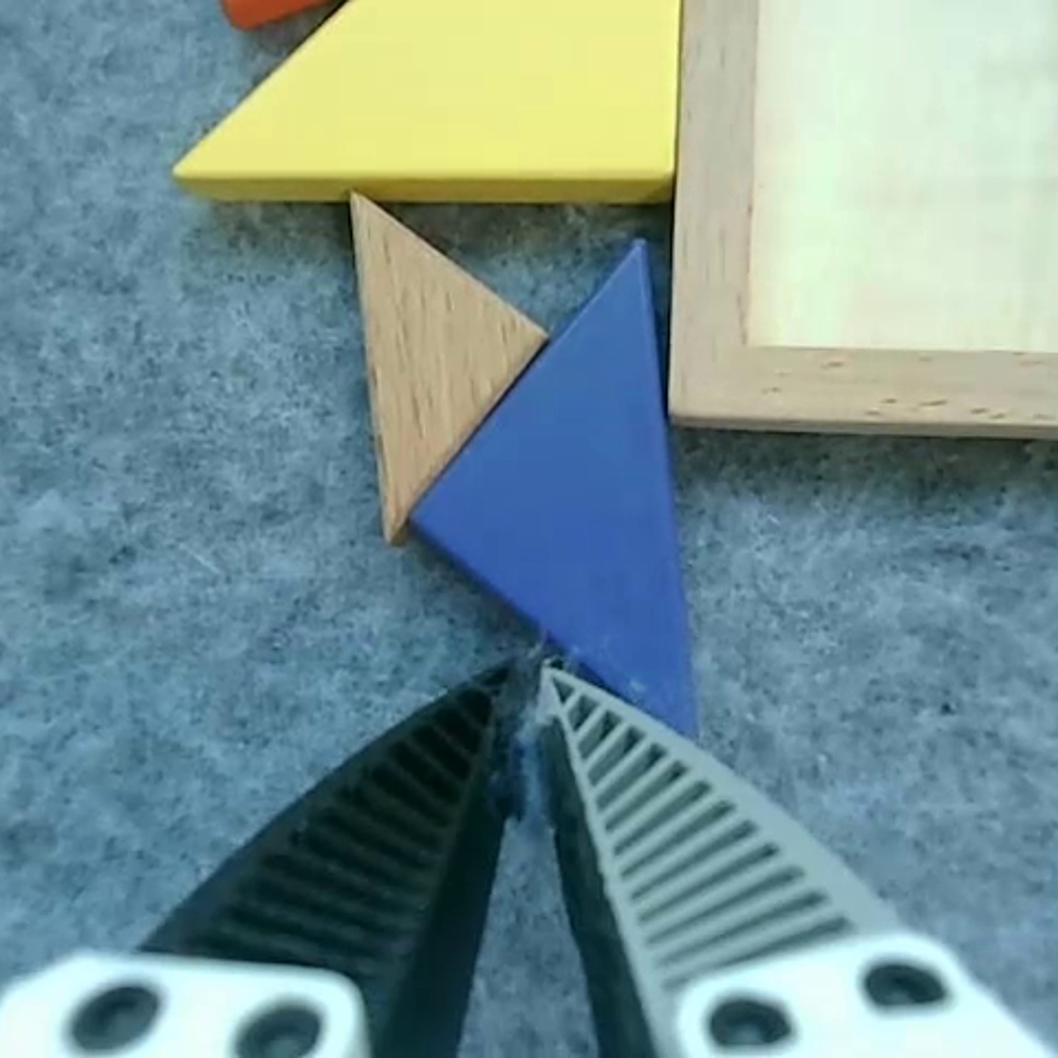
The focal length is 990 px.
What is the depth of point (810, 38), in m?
0.13
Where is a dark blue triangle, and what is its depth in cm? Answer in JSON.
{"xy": [569, 499], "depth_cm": 12.7}
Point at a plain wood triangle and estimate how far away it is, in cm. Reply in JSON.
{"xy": [437, 351], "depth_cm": 13.0}
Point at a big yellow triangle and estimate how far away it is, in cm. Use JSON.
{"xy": [479, 102], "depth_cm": 13.2}
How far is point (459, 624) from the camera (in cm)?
13.5
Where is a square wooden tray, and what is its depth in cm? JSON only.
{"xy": [942, 389], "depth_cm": 12.3}
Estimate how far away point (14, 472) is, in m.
0.14
